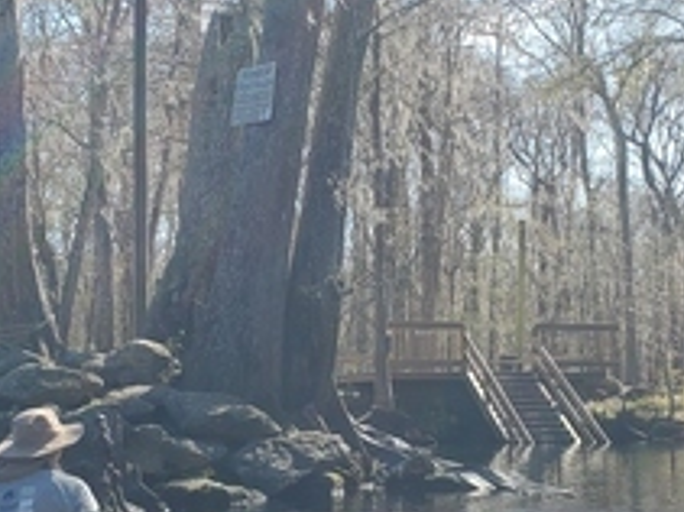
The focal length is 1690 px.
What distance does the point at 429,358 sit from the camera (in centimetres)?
3098

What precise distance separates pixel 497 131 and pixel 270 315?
18551 millimetres

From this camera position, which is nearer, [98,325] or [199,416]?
[199,416]

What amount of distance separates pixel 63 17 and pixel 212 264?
48.7 feet

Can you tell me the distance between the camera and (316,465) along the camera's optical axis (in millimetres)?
19279

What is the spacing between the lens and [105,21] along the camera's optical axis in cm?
3531

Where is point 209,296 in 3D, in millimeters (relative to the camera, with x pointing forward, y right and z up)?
(21673, -1680, -517)

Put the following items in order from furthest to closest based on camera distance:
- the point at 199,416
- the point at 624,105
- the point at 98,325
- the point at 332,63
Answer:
the point at 624,105
the point at 98,325
the point at 332,63
the point at 199,416

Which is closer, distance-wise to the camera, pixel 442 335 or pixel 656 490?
pixel 656 490

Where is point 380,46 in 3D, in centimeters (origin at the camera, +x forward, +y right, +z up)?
(2946, 68, 363)

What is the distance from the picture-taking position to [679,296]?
135ft

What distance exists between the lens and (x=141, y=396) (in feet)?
63.9

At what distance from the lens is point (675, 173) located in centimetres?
4722

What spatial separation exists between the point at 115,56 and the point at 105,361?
49.0 ft

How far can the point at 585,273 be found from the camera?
142ft

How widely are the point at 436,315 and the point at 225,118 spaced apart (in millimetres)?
14115

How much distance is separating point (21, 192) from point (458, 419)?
39.2ft

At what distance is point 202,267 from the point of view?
72.0 ft

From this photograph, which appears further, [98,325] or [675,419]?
[98,325]

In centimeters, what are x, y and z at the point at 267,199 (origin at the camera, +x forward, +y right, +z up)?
(2133, -93, 71)

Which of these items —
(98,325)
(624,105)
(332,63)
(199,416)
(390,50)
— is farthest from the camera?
(624,105)

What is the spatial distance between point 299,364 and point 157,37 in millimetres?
13608

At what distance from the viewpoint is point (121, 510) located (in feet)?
56.6
